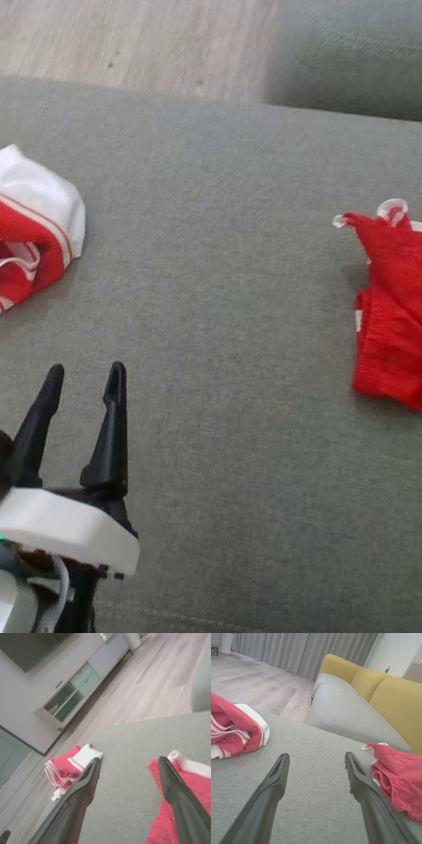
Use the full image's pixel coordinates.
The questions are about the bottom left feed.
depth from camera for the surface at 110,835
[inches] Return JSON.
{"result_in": 10.1}
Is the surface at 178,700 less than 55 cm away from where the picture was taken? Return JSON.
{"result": false}
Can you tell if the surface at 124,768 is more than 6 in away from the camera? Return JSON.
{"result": true}
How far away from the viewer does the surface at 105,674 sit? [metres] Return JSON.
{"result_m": 2.459}
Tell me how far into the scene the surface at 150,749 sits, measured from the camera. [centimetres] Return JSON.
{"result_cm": 33.4}
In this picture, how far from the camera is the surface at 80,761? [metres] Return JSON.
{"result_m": 0.437}
